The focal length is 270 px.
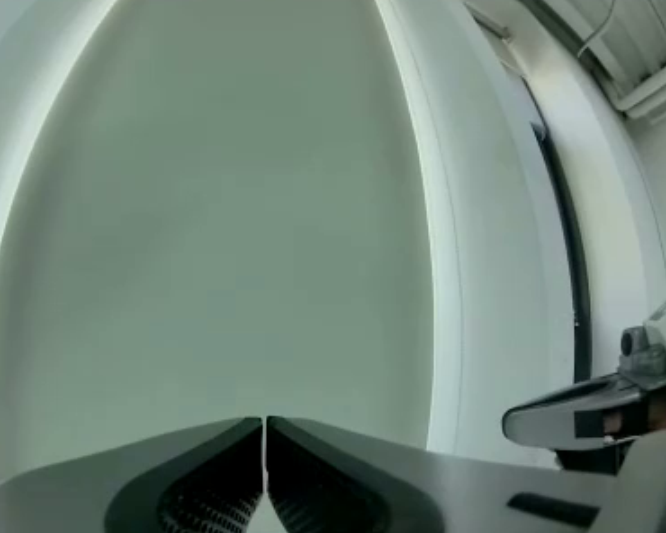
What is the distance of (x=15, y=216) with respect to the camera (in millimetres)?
261

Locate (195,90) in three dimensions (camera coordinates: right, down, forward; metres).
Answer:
(-0.254, -0.359, 0.446)

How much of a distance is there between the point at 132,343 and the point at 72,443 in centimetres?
19.8

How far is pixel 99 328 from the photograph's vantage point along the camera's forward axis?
29.9 cm

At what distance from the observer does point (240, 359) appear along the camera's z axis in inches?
14.89

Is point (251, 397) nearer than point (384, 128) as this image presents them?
Yes

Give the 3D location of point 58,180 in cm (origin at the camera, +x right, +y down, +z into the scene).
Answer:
(-45.5, -16.1, 30.7)

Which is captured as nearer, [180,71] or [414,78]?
[180,71]

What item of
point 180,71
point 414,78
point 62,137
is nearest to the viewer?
point 62,137

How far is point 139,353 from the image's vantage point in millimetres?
318

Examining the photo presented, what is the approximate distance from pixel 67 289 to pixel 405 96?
852 millimetres

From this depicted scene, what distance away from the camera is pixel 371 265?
50.2 cm

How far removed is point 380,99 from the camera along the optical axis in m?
0.626

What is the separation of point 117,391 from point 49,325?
0.154 m

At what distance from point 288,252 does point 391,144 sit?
1.163ft

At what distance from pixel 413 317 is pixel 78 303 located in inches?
22.65

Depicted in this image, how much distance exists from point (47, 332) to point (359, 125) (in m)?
0.707

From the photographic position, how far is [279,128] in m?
0.496

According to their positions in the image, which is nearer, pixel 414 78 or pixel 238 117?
pixel 238 117

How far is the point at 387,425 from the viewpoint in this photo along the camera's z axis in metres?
0.453

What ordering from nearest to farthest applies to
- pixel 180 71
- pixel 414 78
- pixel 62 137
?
1. pixel 62 137
2. pixel 180 71
3. pixel 414 78

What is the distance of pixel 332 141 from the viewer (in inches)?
21.04

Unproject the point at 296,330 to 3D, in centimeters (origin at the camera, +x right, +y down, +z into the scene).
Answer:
(-5.7, 10.2, 42.3)
